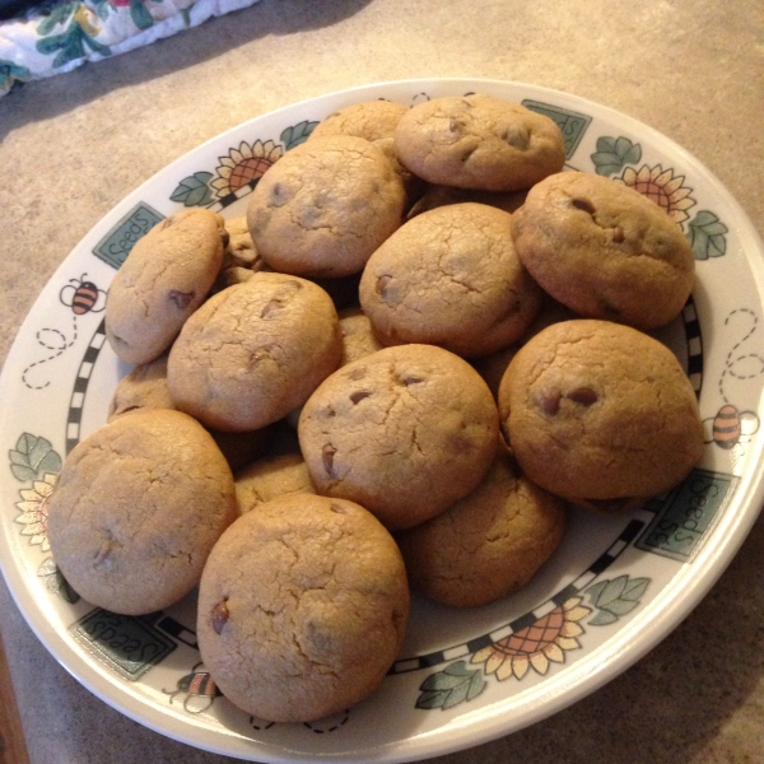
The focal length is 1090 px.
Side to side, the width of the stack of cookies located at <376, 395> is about 209 mm.
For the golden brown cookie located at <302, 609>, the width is 64 mm.
